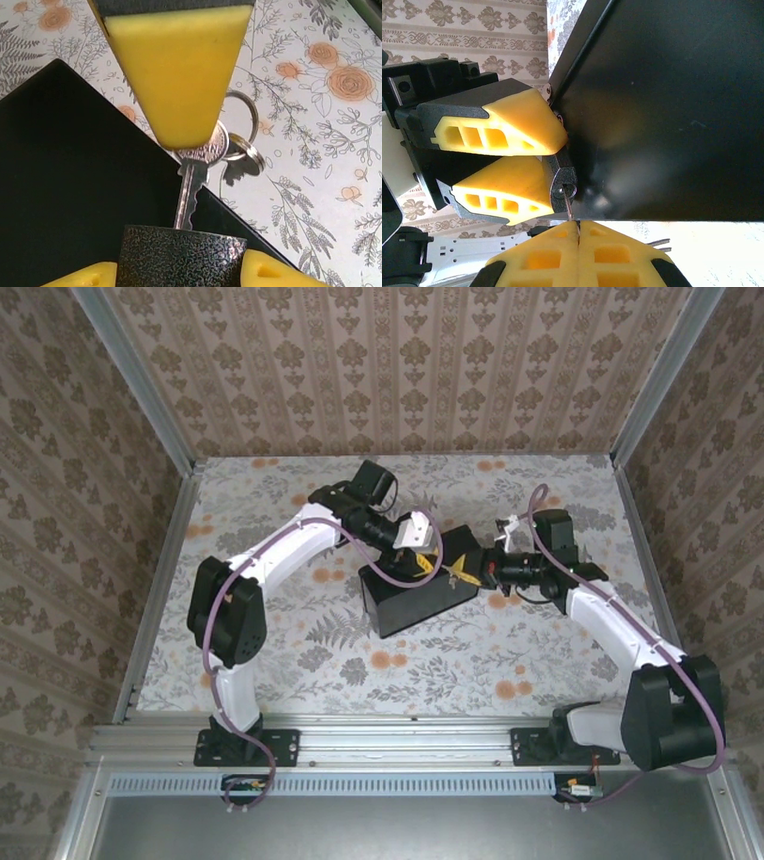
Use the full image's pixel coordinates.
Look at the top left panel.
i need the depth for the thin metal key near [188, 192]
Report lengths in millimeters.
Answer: 103 millimeters.
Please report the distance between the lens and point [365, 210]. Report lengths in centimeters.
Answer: 28.2 centimeters.
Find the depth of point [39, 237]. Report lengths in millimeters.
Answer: 117 millimeters.
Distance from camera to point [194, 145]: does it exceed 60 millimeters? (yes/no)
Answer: Yes.
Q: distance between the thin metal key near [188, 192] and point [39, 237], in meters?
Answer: 0.054 meters.
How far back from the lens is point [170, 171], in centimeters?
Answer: 12.5 centimeters.
